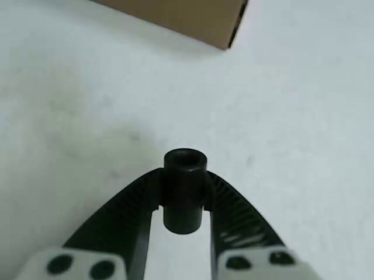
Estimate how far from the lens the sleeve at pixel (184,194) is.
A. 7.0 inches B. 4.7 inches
B
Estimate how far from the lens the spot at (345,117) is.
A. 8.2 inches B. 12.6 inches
A
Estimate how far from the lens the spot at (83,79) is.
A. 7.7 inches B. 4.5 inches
A
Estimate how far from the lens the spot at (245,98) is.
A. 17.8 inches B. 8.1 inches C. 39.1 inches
B
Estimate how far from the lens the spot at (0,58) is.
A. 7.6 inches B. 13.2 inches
A
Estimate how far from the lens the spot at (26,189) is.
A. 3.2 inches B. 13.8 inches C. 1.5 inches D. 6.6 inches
D
